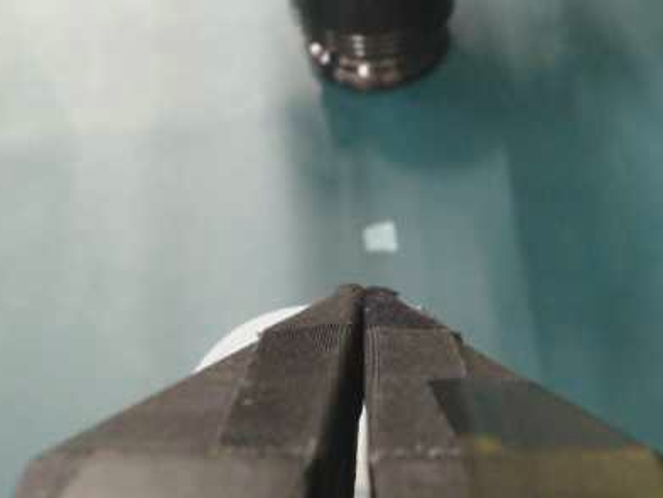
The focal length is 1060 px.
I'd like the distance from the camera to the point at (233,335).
0.399m
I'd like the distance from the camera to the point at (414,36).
0.450m
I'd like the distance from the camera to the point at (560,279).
0.397m
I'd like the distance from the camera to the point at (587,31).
0.474m
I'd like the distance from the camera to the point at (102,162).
0.469m
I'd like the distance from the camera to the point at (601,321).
0.383m
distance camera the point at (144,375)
0.400m
